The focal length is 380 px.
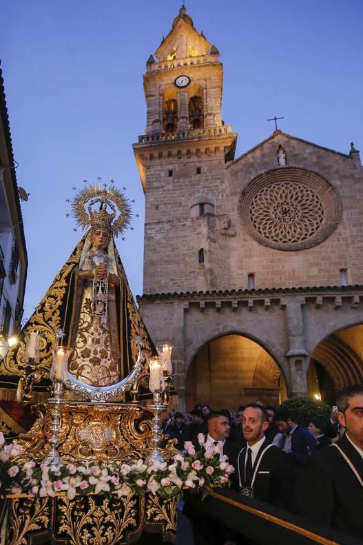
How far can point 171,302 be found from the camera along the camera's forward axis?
49.9 ft

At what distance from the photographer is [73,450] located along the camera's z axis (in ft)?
11.2

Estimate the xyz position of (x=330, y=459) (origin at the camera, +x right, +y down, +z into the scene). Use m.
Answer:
(0.84, 1.05, 2.16)

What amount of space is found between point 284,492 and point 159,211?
1812cm

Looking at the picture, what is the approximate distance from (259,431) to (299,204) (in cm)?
1836

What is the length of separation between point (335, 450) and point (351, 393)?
1.13 ft

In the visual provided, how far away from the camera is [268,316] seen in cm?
1525

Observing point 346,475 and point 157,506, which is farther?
point 157,506

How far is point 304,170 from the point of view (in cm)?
2036

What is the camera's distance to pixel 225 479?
304 centimetres

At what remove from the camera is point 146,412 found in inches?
182

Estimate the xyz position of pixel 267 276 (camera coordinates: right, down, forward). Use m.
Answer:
(4.15, 0.21, 18.67)

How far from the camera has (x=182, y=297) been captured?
15.2 meters

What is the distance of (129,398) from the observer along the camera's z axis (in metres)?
4.28

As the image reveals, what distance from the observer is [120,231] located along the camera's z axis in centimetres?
515

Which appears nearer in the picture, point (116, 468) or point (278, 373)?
point (116, 468)

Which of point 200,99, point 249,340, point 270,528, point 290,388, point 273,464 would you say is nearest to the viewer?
point 270,528

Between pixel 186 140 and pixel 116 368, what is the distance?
1867cm

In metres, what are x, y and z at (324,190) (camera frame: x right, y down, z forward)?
(7.33, -4.21, 20.11)

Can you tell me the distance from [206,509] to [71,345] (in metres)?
2.10

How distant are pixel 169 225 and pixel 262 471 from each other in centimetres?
1730

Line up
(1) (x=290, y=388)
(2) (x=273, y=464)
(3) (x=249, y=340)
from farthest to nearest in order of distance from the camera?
1. (3) (x=249, y=340)
2. (1) (x=290, y=388)
3. (2) (x=273, y=464)

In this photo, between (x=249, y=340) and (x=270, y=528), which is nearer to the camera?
(x=270, y=528)
